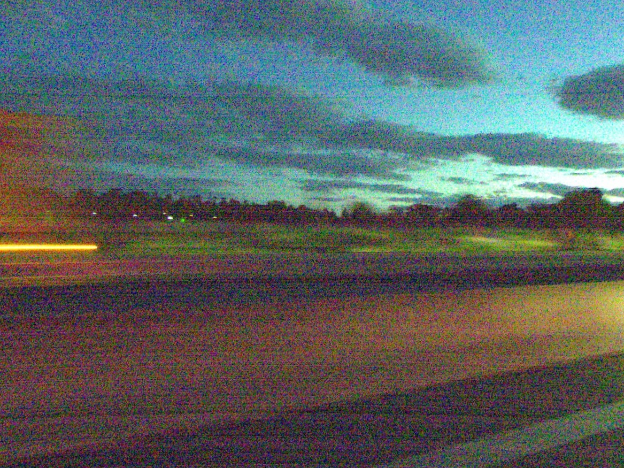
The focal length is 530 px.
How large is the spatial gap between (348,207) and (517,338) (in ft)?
123

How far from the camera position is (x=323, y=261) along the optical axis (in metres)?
20.3

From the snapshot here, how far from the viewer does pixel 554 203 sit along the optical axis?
55.9 meters

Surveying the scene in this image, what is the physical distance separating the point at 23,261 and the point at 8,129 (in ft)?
10.7

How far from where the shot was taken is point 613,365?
5867mm

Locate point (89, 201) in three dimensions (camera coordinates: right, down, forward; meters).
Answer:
(-6.08, -0.86, 14.02)

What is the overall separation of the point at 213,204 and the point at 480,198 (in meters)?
25.9

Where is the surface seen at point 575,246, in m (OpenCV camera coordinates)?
(18.86, 0.83, 38.98)

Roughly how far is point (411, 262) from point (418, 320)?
650 inches

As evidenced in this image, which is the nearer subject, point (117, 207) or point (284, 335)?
point (284, 335)

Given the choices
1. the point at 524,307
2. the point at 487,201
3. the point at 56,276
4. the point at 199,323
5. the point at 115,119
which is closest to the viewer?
the point at 199,323

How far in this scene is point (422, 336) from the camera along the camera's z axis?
508cm

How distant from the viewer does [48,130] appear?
1340cm

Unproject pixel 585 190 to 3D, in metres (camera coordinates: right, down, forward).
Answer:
(29.09, -4.52, 57.89)

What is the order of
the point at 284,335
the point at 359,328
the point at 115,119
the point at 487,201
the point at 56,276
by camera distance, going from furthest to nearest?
the point at 487,201 > the point at 115,119 > the point at 56,276 > the point at 359,328 > the point at 284,335

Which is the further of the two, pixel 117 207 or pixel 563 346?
pixel 117 207

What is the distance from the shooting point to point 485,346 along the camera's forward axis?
5488mm

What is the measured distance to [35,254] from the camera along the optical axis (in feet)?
45.4

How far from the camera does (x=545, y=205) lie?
184 feet

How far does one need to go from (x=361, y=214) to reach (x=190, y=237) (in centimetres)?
1926

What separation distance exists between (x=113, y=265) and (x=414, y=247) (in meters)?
18.5

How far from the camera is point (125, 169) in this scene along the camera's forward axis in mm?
14518

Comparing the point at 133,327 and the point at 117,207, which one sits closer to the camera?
the point at 133,327
